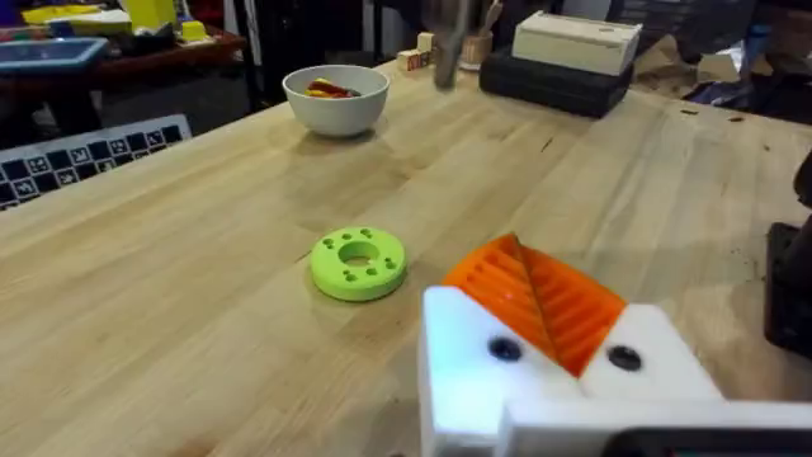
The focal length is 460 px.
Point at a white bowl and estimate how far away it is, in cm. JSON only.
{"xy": [334, 116], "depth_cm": 61.9}
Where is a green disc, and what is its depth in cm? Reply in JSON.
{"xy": [359, 254], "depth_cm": 44.7}
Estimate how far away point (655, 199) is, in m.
0.561
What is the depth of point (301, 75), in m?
0.693
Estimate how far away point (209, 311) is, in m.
0.392
